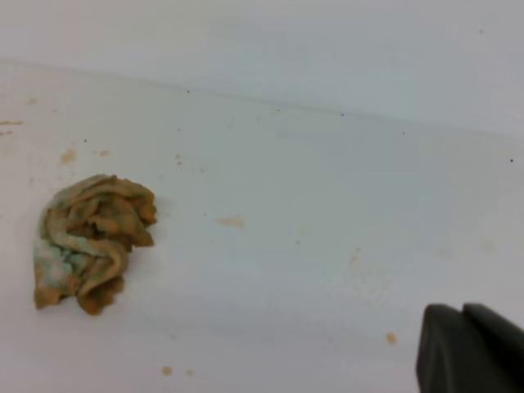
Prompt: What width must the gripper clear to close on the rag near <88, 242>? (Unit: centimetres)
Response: 6.6

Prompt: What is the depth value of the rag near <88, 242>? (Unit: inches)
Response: 12.8

